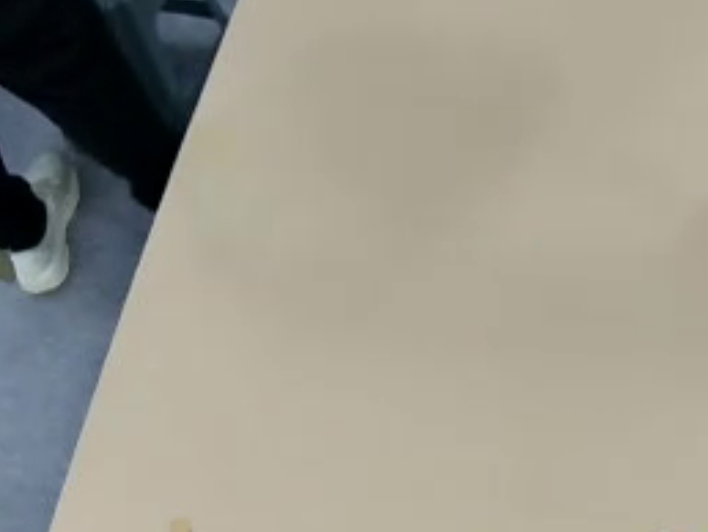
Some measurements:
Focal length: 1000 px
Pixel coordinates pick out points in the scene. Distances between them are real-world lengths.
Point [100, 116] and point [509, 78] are 31.1 inches apart.
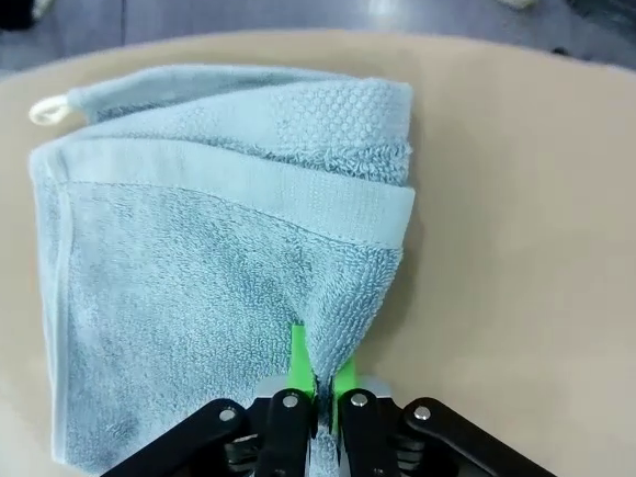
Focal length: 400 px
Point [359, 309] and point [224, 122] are 2.9 inches apart.
